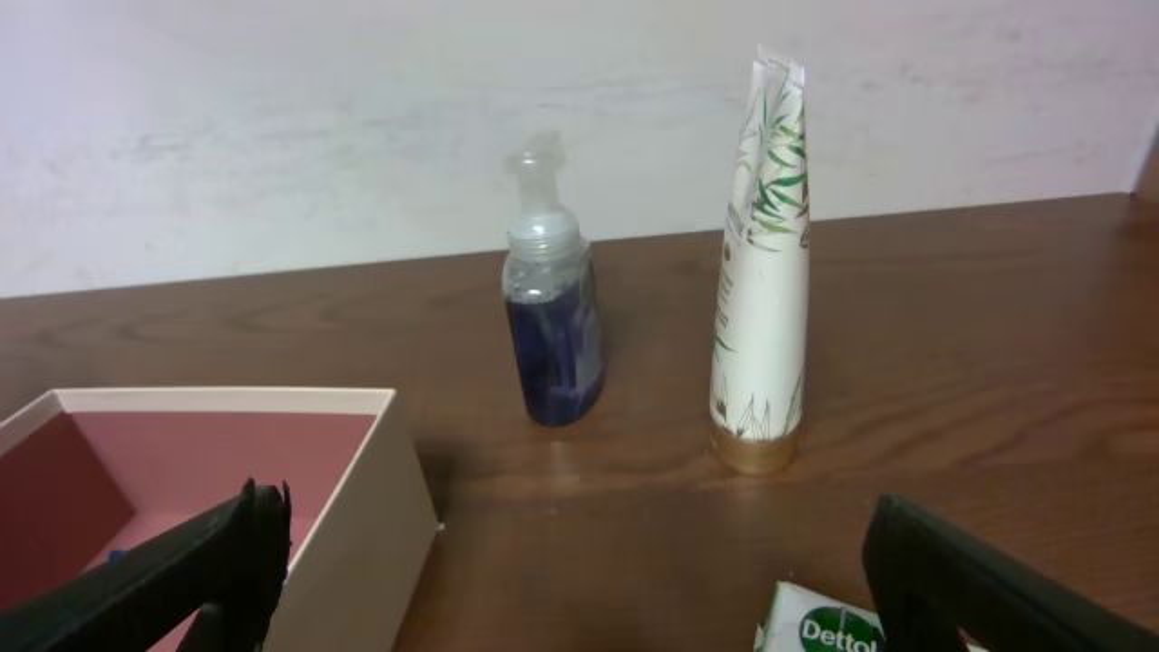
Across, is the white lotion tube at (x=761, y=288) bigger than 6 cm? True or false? False.
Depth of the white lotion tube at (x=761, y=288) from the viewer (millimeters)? Approximately 265 mm.
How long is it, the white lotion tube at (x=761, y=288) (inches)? Approximately 8.1 in.
